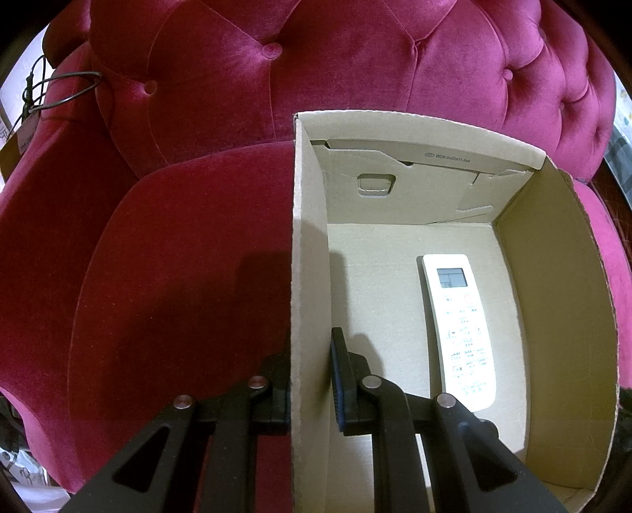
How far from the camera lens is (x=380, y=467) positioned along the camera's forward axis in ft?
0.154

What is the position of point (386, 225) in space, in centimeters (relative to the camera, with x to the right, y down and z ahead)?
(7.3, -4.5, 22.3)

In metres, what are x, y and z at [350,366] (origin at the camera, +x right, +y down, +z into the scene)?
(0.016, 0.037, 0.089)

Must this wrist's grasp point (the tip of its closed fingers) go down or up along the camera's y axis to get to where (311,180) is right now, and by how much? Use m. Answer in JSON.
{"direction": "up", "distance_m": 0.083}

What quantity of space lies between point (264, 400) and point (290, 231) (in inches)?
7.03

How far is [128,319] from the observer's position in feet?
0.656

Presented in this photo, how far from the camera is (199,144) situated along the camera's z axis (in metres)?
0.305

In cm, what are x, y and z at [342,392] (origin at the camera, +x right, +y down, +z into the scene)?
(1.1, 4.1, 7.6)

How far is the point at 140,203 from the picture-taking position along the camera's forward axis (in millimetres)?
283

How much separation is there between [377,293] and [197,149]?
1.071ft

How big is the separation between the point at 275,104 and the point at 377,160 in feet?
0.661

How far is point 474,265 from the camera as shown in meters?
0.199

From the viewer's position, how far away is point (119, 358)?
181 millimetres

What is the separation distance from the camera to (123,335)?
0.192 metres

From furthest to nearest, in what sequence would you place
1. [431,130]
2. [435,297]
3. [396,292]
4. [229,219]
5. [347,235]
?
1. [229,219]
2. [347,235]
3. [396,292]
4. [435,297]
5. [431,130]

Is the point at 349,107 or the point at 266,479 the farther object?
the point at 349,107

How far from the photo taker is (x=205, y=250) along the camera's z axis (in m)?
0.231

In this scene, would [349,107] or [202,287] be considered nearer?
[202,287]

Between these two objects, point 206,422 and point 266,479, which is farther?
point 266,479

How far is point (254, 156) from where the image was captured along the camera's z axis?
30.0 centimetres

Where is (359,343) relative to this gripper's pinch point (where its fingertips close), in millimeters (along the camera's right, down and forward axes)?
(38, 20, 50)

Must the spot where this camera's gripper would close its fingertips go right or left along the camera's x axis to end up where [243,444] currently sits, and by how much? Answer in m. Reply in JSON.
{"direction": "left", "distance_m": 0.017}

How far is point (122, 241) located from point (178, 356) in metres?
0.187

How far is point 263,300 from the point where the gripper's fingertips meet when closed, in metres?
0.081

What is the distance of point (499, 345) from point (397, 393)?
0.174m

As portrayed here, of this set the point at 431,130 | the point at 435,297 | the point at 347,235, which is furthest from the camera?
the point at 347,235

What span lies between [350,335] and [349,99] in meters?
0.285
